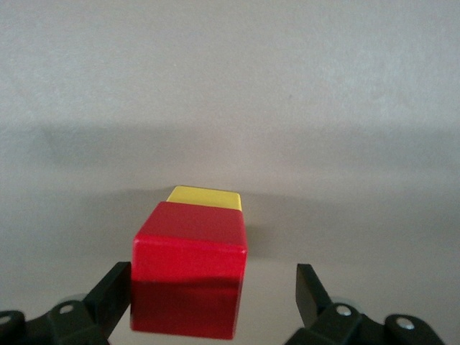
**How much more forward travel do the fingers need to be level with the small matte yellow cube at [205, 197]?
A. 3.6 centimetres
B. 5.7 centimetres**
A

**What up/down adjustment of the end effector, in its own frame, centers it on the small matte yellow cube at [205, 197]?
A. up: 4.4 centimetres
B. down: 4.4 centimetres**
A

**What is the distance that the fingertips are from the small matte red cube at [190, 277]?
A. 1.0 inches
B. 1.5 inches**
B

